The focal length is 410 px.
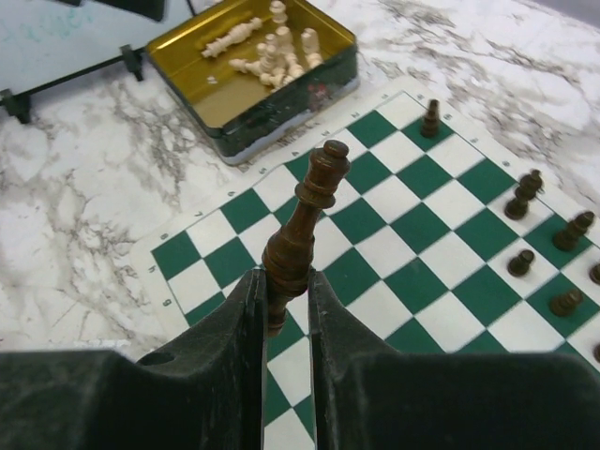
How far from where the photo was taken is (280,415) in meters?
0.291

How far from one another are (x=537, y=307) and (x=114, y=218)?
37.9 centimetres

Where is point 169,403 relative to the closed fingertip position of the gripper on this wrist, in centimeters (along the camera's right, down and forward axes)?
(-1.1, 0.1, -10.2)

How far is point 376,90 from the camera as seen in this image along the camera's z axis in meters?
0.425

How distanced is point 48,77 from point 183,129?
0.192m

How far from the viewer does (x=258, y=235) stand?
14.36 inches

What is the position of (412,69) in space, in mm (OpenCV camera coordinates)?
(120, -165, 432)

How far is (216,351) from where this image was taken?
0.076m

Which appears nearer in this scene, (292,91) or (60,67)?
(292,91)

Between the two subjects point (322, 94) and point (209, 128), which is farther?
point (322, 94)

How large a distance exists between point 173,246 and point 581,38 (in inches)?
18.10

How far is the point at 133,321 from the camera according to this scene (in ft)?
1.136

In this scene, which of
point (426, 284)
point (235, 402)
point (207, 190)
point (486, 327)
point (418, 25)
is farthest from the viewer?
point (418, 25)

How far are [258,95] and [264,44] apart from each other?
5.5cm

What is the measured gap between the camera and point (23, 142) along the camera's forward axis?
481mm

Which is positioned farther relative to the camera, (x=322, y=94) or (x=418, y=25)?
(x=418, y=25)

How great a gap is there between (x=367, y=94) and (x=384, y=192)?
4.93 inches

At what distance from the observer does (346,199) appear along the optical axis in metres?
0.367

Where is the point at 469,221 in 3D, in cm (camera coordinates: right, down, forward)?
(14.1, -0.3, 33.7)

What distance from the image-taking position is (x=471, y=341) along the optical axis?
29.2 cm

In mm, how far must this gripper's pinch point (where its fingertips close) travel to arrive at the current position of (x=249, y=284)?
27

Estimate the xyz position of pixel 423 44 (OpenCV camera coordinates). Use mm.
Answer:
(137, -200, 449)

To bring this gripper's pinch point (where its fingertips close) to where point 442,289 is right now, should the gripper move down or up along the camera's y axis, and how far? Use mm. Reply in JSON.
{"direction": "down", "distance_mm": 30}

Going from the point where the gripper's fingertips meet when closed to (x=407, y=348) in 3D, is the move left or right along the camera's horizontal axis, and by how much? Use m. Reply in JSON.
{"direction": "right", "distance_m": 0.083}

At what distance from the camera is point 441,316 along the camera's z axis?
304mm

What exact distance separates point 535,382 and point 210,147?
0.422 m

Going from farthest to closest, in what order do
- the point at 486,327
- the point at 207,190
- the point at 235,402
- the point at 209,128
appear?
the point at 207,190 > the point at 209,128 > the point at 486,327 > the point at 235,402
